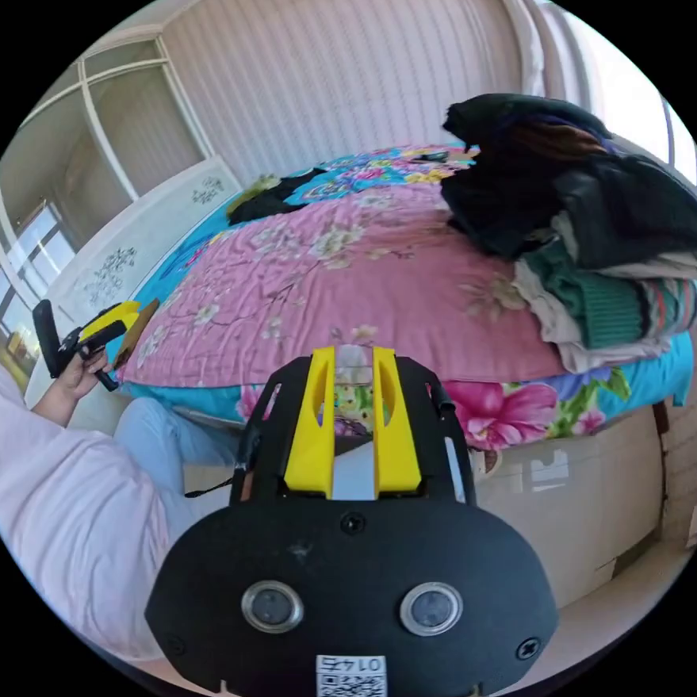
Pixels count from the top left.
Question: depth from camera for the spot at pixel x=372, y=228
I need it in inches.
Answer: Approximately 23.9 in.

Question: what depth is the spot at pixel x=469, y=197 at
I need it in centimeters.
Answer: Looks like 38.2 cm.

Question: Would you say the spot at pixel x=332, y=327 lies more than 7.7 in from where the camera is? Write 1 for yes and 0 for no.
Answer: 1

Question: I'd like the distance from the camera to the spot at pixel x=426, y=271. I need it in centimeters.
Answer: Roughly 43.9 cm.

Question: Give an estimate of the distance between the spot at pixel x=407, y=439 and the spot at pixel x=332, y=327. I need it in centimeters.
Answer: They're about 36.4 cm apart.

